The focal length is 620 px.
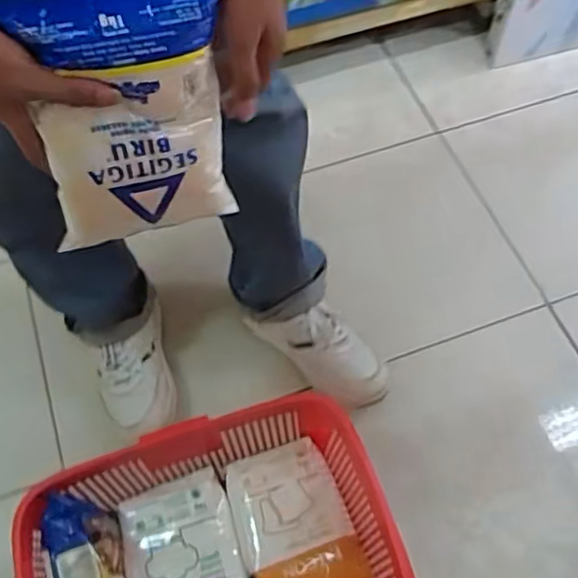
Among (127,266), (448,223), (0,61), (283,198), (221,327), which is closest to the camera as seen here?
(0,61)

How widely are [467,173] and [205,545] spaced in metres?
0.787

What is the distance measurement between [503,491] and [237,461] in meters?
0.401

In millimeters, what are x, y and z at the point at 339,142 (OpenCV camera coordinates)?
(95, -276, 1178)

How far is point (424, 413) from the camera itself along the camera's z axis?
96.2 cm

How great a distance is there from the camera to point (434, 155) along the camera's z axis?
1.161 metres

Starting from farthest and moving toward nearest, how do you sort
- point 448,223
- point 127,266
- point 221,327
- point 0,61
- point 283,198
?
1. point 448,223
2. point 221,327
3. point 127,266
4. point 283,198
5. point 0,61

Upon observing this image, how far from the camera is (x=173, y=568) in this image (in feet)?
2.345

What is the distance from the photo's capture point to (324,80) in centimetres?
123.6

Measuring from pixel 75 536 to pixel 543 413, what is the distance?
687 mm

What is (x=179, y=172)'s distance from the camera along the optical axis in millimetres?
527

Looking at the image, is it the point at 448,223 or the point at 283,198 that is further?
the point at 448,223

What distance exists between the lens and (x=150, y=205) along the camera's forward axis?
0.537 metres

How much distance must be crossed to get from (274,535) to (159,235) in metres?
0.649

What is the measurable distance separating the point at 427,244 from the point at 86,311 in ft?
1.956

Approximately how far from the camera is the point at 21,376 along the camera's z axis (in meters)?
1.301

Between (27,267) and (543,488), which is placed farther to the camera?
(543,488)

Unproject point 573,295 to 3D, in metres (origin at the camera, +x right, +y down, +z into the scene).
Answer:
(0.465, 0.012, 1.009)

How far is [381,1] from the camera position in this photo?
1167mm

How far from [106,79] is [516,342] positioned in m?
0.788

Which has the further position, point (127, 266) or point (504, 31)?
point (504, 31)

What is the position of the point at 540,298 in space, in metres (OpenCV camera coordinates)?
(0.412, 0.016, 1.013)

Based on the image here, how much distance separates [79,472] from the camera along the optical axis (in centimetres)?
68.9
